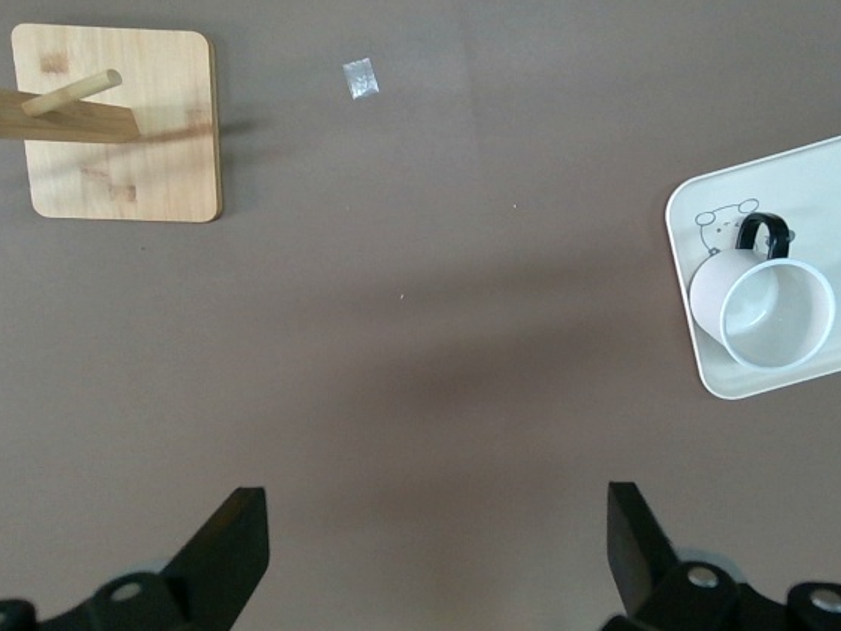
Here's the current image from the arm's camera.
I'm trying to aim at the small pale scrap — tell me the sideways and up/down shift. left: 3.6 inches and up: 8.0 inches
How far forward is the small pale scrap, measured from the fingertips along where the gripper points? 13.7 inches
